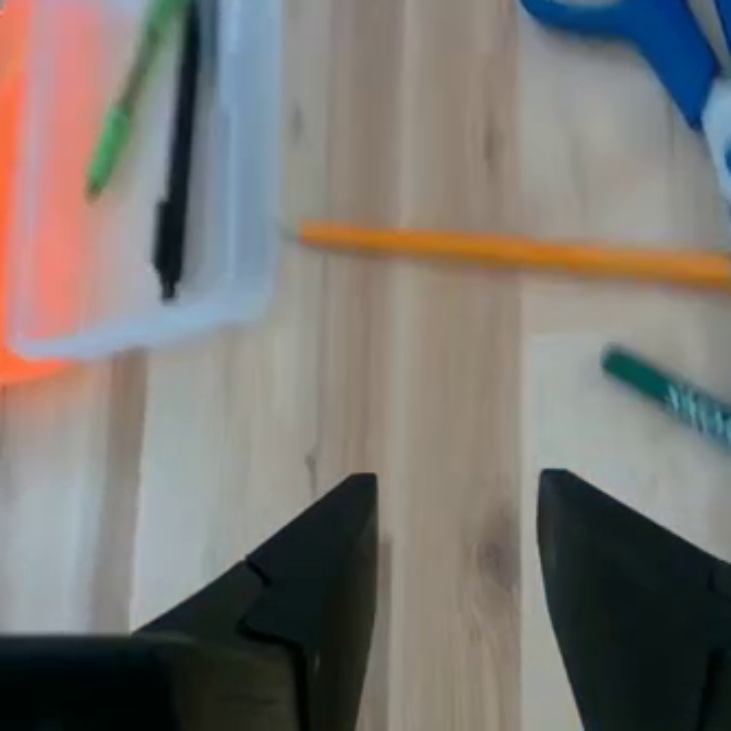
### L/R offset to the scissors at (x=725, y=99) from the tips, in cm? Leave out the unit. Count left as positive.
-6.9

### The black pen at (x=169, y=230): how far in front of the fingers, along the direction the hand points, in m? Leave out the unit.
0.202

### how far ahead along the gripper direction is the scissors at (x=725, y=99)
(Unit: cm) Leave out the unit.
8.8

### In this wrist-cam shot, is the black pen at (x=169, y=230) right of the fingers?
Nope

